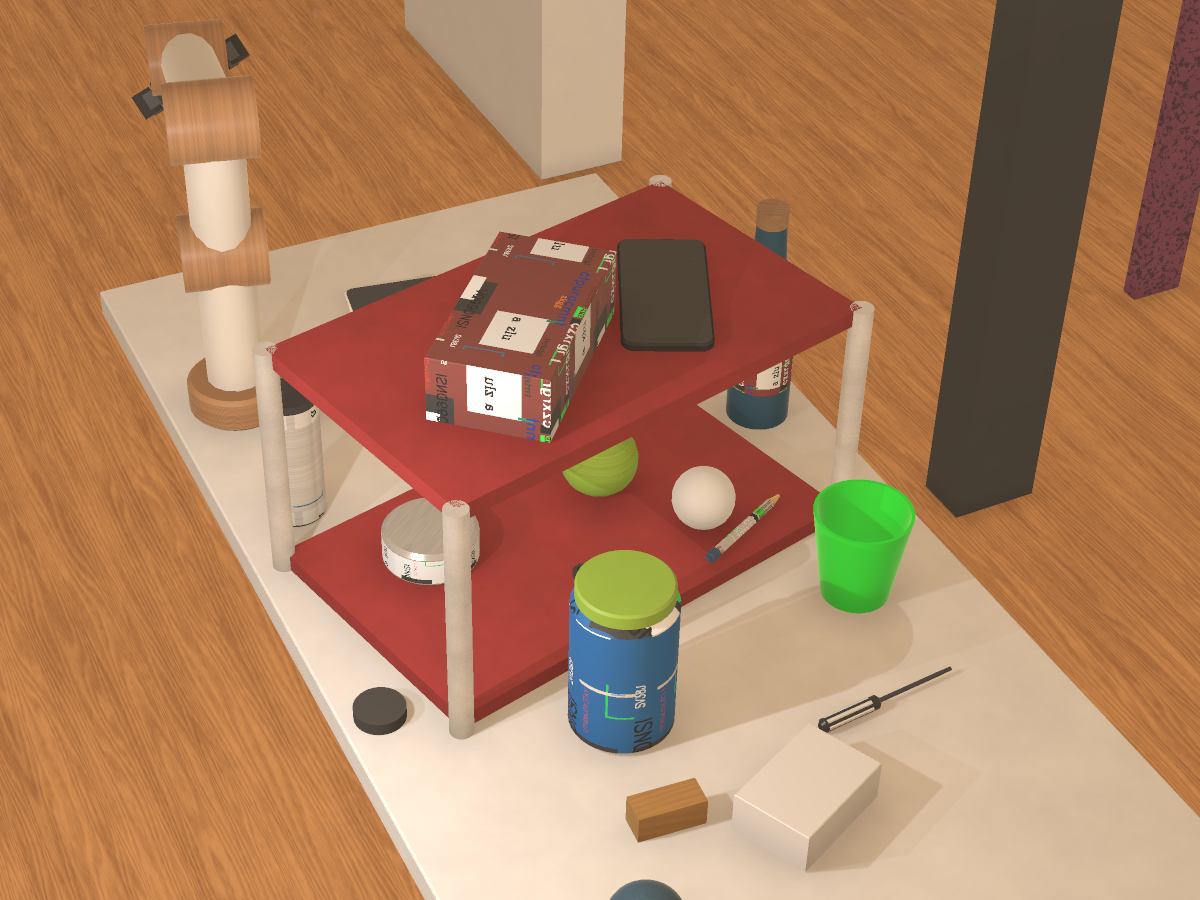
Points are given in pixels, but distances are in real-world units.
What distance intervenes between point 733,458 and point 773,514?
0.284 ft

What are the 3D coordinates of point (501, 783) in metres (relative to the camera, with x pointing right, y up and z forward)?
(-0.078, -0.264, 1.714)

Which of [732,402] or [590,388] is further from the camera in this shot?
[732,402]

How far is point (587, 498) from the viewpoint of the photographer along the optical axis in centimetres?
196.9

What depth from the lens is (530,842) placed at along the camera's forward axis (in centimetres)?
166.7

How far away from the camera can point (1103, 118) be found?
4.357 m

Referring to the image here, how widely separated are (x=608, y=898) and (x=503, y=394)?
38.9 centimetres

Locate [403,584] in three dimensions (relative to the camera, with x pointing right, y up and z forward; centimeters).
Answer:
(-17.0, -11.6, 187.3)

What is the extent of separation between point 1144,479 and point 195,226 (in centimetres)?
196.1

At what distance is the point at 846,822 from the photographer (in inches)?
66.01

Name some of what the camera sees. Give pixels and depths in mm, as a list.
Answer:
- box (521,337): 1684 mm
- pencil (741,529): 1925 mm

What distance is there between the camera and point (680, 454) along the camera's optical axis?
2.023 metres

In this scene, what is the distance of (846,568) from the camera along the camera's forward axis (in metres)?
1.840

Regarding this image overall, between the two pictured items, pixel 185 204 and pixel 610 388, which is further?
pixel 185 204

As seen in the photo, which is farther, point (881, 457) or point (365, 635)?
point (881, 457)

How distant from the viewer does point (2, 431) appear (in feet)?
11.435

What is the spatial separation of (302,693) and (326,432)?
3.433ft

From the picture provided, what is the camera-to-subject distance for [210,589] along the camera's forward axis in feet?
10.498
